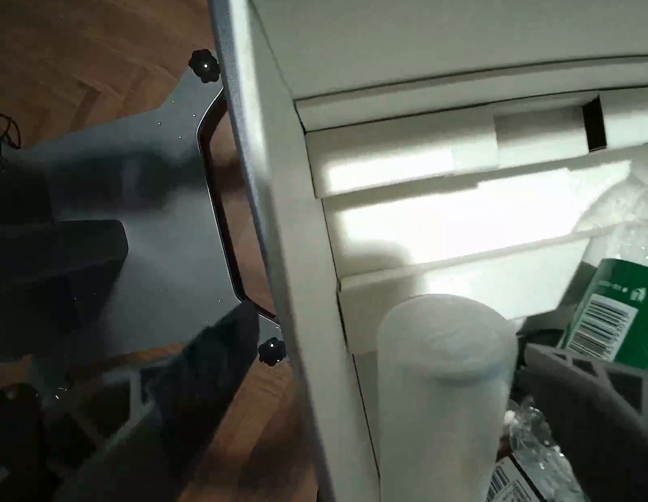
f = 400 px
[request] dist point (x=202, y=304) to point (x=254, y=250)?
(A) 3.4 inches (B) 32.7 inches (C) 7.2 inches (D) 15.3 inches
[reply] (C)
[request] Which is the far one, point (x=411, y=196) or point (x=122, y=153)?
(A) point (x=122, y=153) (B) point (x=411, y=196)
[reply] (A)
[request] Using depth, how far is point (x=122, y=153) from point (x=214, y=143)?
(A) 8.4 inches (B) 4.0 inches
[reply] (A)
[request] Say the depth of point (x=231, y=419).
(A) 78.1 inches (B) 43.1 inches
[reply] (B)
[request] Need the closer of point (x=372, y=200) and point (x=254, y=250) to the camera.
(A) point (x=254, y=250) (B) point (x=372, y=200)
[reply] (B)
